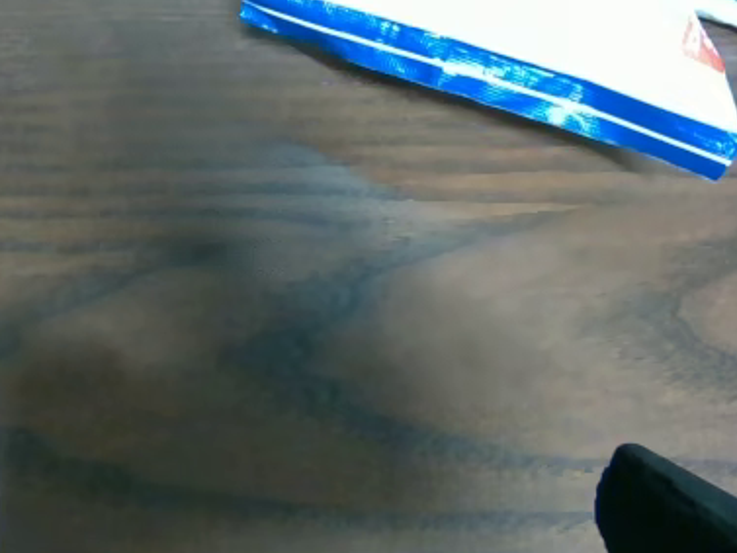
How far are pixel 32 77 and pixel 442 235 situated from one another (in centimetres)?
13.4

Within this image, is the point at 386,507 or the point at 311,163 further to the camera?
the point at 311,163

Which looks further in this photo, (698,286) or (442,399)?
(698,286)

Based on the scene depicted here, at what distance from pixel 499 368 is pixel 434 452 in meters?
0.030

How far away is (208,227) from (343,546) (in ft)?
0.302

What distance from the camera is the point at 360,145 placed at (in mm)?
195

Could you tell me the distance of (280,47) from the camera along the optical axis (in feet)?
0.656

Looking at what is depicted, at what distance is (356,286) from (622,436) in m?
0.083

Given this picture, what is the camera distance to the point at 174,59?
0.630 feet

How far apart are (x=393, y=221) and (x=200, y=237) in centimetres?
5.7

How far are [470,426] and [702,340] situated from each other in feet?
0.249

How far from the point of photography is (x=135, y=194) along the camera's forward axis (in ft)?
0.579

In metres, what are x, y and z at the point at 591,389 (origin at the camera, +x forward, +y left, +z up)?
(0.186, -0.061, -0.031)

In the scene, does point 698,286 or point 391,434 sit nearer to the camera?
point 391,434

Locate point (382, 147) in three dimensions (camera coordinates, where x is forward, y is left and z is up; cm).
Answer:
(19.6, -0.4, 4.0)

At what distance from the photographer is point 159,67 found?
0.624 ft

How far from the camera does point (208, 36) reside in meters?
0.196

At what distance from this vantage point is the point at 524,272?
193 millimetres

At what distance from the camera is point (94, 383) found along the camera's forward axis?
0.160 metres

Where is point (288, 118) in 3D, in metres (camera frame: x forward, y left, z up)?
(0.193, 0.025, 0.049)

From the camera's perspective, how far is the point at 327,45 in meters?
0.180
